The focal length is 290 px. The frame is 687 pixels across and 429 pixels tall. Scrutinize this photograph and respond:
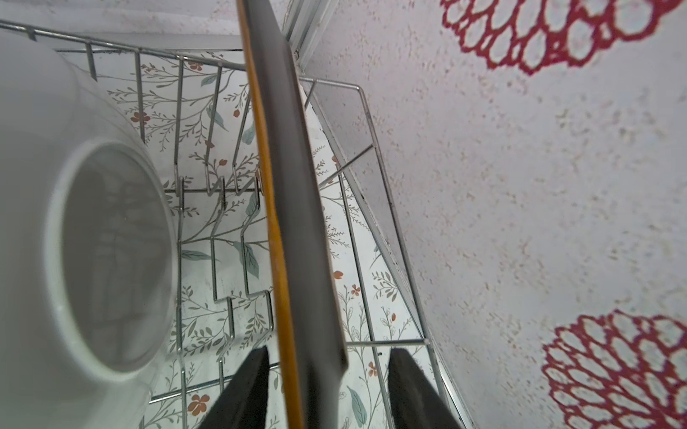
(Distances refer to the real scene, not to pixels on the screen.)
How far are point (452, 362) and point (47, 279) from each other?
0.432 m

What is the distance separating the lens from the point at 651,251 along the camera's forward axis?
222 millimetres

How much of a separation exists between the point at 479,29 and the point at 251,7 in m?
0.247

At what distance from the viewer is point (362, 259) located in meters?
0.344

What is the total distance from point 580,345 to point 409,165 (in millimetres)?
235

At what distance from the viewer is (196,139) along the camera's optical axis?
11.46 inches

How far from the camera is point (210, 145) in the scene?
296mm

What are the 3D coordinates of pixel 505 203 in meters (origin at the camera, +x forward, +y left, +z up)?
(0.290, -0.160, 0.011)

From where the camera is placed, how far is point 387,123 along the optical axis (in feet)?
1.215

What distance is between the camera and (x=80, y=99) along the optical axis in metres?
0.130

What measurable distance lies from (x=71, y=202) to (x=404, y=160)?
1.067 feet

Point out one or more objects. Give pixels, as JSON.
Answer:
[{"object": "dark square plate", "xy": [296, 218]}]

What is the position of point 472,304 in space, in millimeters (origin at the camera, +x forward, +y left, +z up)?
(354, -154, -100)

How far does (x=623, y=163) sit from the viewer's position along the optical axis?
0.218m

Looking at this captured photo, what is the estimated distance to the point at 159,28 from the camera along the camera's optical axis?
327mm

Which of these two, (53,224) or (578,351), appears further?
(578,351)

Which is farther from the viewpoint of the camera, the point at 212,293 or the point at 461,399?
the point at 461,399

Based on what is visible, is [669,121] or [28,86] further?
[669,121]
